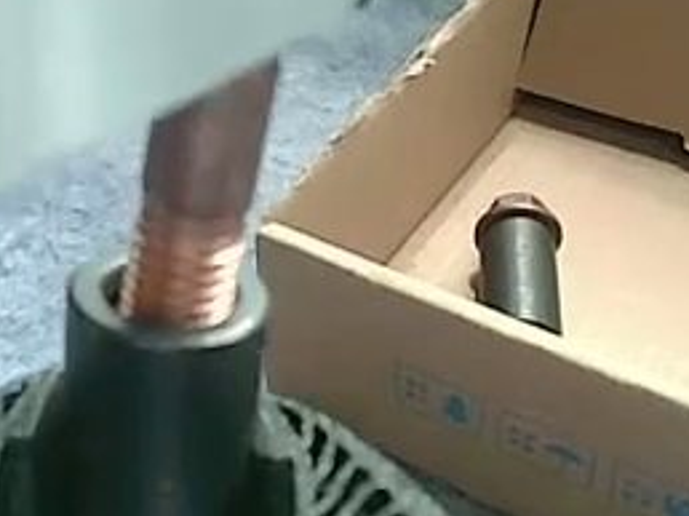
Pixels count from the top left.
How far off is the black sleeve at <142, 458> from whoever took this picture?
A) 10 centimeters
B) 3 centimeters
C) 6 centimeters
A
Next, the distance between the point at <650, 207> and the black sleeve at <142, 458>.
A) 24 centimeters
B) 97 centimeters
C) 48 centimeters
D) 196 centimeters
A
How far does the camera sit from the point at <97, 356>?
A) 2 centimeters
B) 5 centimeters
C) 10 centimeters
C
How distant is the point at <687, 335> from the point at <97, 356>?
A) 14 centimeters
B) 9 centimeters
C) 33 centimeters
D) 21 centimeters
D
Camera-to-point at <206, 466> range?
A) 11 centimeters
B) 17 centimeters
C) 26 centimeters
A
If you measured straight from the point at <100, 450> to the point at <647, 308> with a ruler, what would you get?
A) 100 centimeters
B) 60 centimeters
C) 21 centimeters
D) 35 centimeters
C
